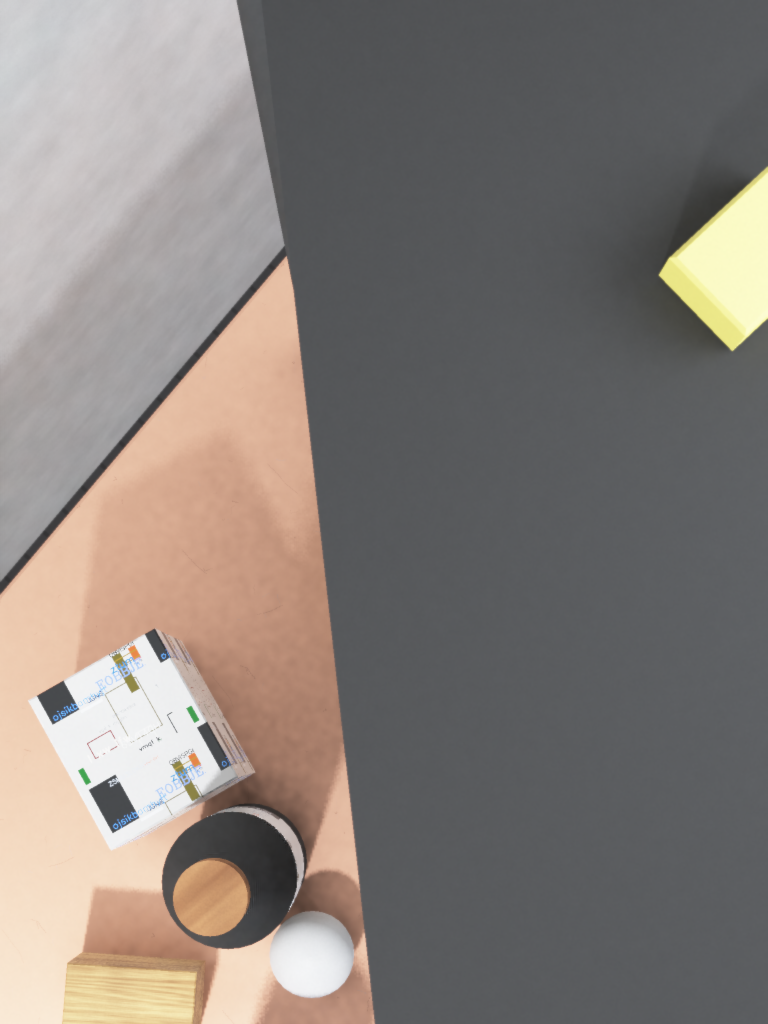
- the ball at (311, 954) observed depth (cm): 96.4
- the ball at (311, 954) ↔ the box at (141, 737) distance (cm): 15.4
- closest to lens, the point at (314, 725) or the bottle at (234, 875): bottle at (234, 875)
